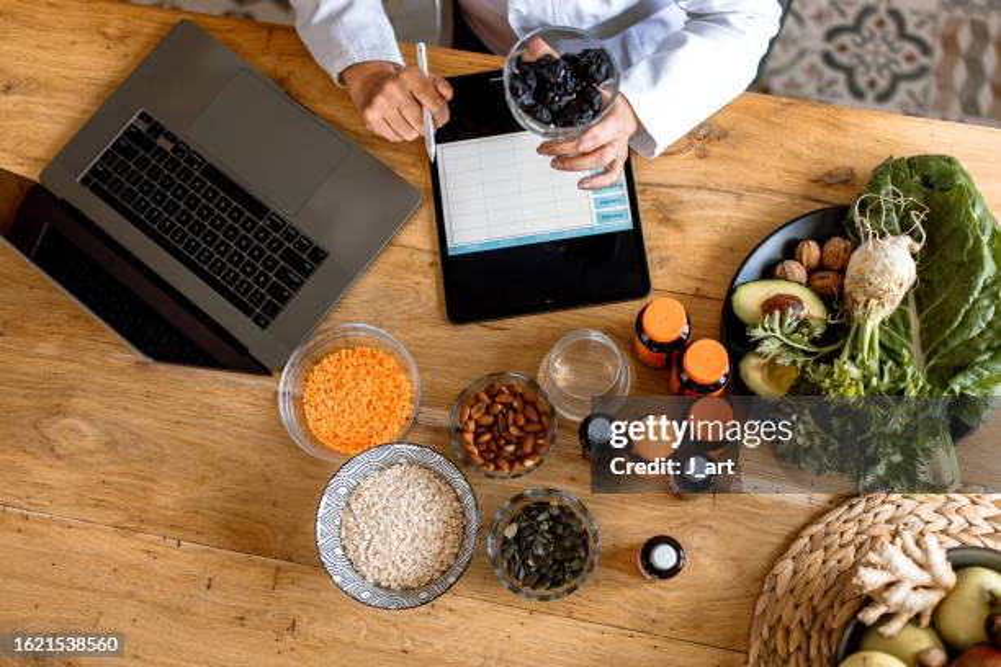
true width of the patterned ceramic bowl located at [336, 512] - 0.17 meters
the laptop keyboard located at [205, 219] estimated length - 0.26 meters
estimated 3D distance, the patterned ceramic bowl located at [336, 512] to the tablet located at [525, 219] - 0.38 meters
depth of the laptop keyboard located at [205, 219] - 1.53 meters
